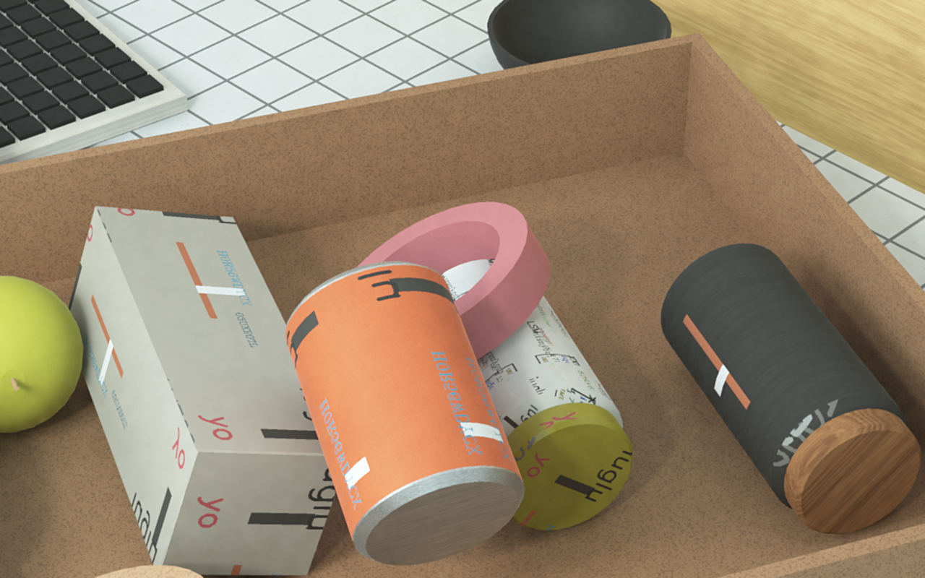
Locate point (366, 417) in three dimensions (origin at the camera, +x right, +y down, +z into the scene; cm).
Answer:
(-3.9, 5.2, 93.4)

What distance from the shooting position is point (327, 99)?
4.427 feet

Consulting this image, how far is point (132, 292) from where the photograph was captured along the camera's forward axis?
1048 millimetres

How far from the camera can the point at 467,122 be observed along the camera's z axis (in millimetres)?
1235

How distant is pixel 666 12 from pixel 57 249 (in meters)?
0.56

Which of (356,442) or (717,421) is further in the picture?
(717,421)

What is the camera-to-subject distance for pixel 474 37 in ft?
4.62

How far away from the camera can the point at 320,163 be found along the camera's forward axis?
121.7 centimetres

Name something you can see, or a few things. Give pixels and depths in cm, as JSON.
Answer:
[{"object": "jar", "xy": [790, 389], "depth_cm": 103.3}, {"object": "can", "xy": [402, 414], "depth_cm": 92.9}]

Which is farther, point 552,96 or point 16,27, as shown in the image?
point 16,27

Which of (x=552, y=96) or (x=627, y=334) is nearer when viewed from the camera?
(x=627, y=334)

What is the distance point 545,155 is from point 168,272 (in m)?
0.28

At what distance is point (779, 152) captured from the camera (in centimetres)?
117.8

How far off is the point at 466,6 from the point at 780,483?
502mm

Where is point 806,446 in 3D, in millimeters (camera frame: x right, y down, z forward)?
(152, 70, 1014)

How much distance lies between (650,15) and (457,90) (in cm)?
19.1

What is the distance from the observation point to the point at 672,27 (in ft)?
5.21

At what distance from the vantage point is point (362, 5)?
1.44 m
